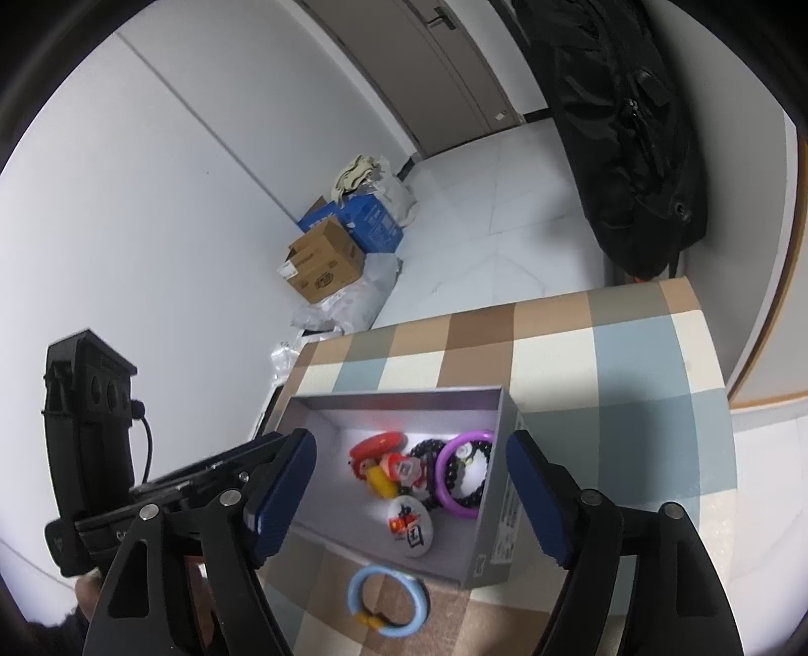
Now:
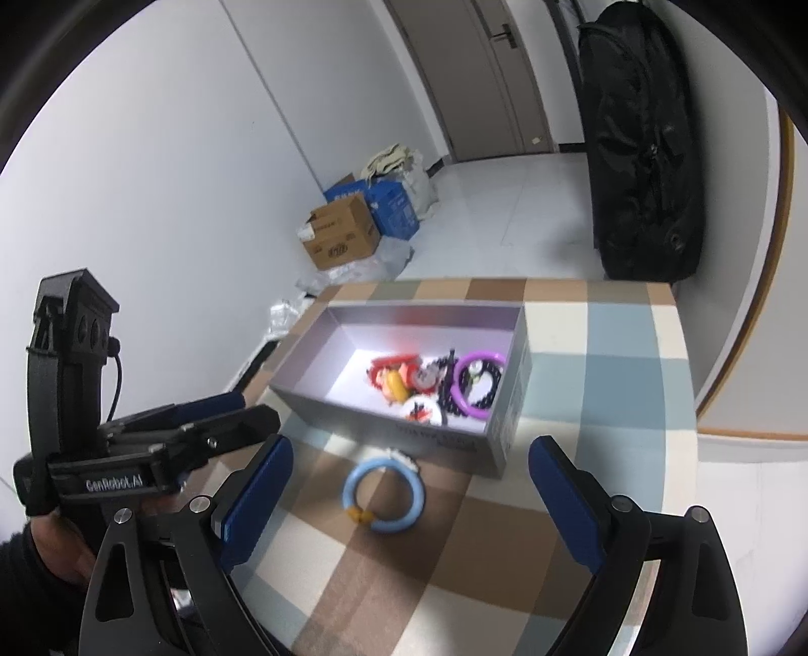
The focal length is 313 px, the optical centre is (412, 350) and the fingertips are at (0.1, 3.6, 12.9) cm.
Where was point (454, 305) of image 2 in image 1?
[424, 391]
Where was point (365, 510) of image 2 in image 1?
[374, 612]
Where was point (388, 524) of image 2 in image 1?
[395, 629]
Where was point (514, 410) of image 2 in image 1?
[510, 516]
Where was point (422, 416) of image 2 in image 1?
[411, 521]
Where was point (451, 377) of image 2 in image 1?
[434, 475]
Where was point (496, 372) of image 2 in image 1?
[489, 451]
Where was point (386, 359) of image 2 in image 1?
[364, 452]
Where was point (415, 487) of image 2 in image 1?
[416, 596]
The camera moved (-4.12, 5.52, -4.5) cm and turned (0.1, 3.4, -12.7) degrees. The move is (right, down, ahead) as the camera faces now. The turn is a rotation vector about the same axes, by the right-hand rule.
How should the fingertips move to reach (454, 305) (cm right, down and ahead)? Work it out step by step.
Same point in image 1: (424, 391)
Lens distortion: small
With the camera's turn undone = (424, 391) rotated by (-0.1, -3.4, 12.7) degrees = (396, 391)
Parallax in y = 391 − 305 = 86 px
Pixels from centre = 391 − 350 = 41 px
Depth = (focal length × move down − pixels from centre × move ahead) / parallax = (313 × 5.52 − 41 × (-4.5)) / 86 = (1727.76 − (-184.5)) / 86 = 1912.26 / 86 = 22.2 cm
Right of the camera = (x − centre x) × depth / focal length = (454 − 412) × 22.2 / 313 = 3.0 cm
Down from the camera = (y − centre y) × depth / focal length = (305 − 350) × 22.2 / 313 = -3.2 cm
From the fingertips = (right, down, depth) − fingertips = (3.0, -3.2, 22.2) − (0.1, 3.6, 12.9) = (2.9, -6.8, 9.3) cm
Between the fingers? no
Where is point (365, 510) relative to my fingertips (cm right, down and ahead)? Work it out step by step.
Same point in image 1: (374, 612)
Lens distortion: too large to triangulate
Depth ≈ 19.0 cm
Right of the camera ≈ -3.2 cm
Down from the camera ≈ 10.9 cm
From the fingertips = (right, down, depth) − fingertips = (-3.2, 10.9, 19.0) − (0.1, 3.6, 12.9) = (-3.3, 7.3, 6.1) cm
Between the fingers? no
